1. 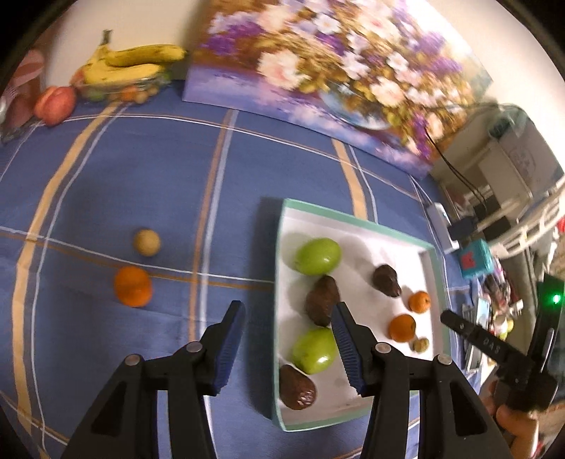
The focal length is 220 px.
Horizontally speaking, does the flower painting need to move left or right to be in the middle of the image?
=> left
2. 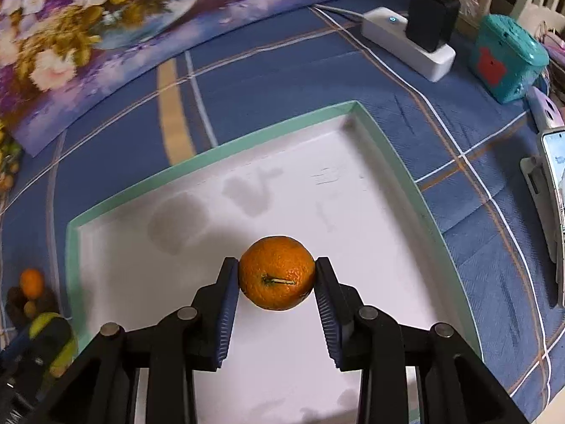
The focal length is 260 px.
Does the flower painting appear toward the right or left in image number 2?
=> left
